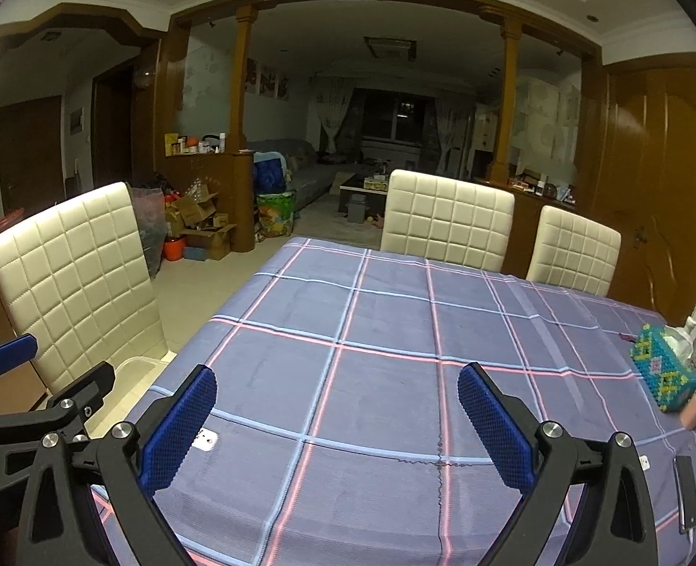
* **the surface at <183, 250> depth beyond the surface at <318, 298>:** 174 cm
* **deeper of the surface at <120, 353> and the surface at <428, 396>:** The surface at <120, 353>
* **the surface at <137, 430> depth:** 6 cm
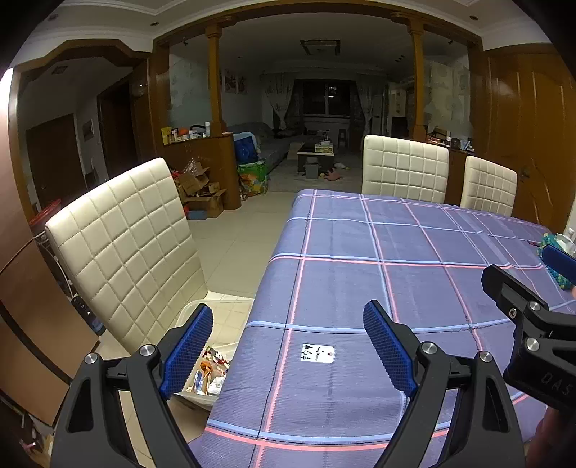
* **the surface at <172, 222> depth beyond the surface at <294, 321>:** 26 cm
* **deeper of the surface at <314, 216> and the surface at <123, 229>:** The surface at <314, 216>
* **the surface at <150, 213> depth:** 49 cm
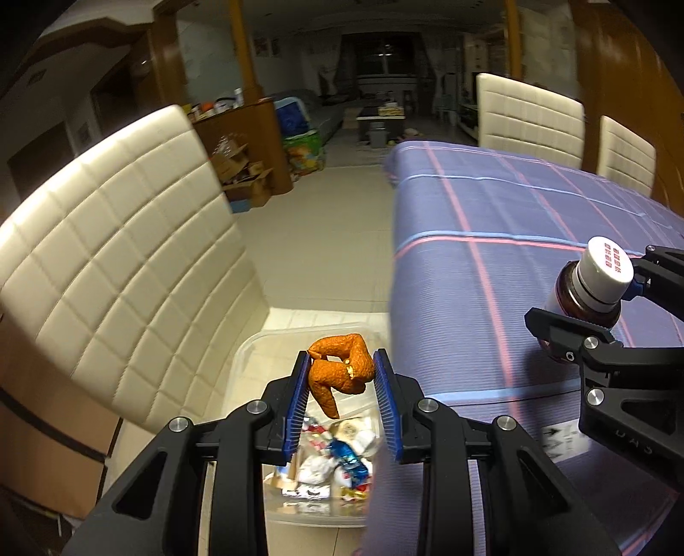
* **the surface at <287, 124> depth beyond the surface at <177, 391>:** 187 cm
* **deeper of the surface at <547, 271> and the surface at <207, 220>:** The surface at <207, 220>
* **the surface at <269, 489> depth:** 32 cm
